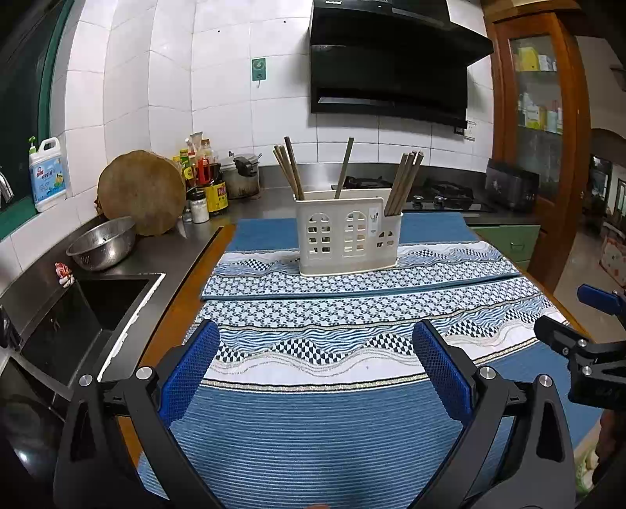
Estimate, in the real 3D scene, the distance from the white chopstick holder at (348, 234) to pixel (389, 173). 96.9 cm
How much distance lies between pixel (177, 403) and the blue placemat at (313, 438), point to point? 19.0 cm
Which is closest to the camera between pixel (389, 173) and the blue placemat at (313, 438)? the blue placemat at (313, 438)
